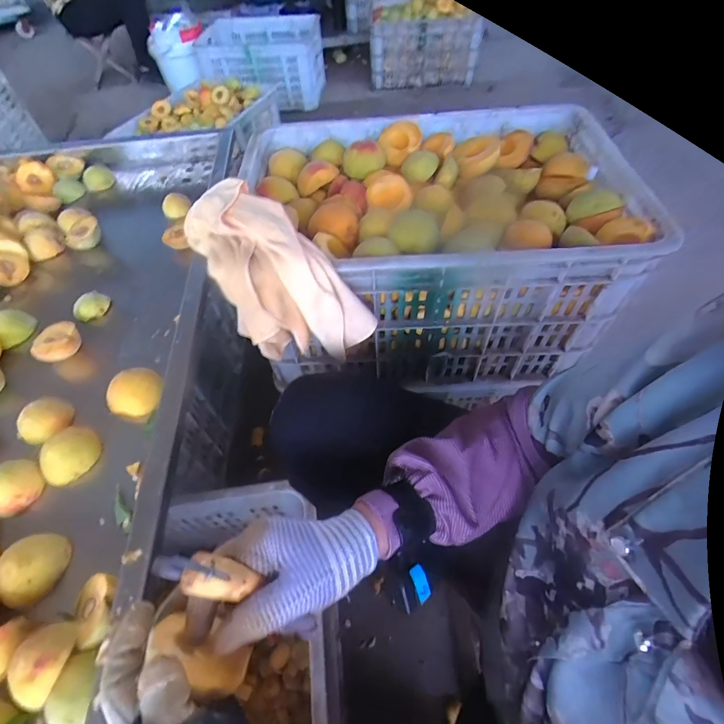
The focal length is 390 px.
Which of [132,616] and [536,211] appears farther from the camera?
[536,211]

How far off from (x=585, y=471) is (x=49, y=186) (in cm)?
106.9

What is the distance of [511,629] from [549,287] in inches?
14.40

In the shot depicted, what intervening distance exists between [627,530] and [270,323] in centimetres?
38.4

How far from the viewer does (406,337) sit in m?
0.571

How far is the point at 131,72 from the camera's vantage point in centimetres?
210.6

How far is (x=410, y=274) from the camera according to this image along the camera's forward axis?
45.1 centimetres

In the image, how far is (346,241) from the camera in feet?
1.674

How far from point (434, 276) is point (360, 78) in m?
2.095

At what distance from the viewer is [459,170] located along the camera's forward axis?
0.577 meters

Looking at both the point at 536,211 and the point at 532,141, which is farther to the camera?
the point at 532,141

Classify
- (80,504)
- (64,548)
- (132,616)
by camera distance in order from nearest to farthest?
(132,616)
(64,548)
(80,504)

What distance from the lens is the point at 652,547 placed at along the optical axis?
0.715 ft

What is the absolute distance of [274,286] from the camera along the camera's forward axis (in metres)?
0.431

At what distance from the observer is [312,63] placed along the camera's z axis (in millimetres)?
1816

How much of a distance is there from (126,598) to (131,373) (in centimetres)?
26.5

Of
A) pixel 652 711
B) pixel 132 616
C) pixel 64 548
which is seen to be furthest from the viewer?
pixel 64 548

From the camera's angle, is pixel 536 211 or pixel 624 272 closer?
pixel 624 272

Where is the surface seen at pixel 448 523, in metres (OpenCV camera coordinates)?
(0.074, 0.138, 0.333)

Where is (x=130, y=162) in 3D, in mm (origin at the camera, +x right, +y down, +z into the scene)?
(-533, -459, 894)

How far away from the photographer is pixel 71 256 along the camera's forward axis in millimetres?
709

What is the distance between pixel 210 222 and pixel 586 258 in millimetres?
423

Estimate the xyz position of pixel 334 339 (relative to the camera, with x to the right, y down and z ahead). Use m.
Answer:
(-0.035, -0.029, 0.494)
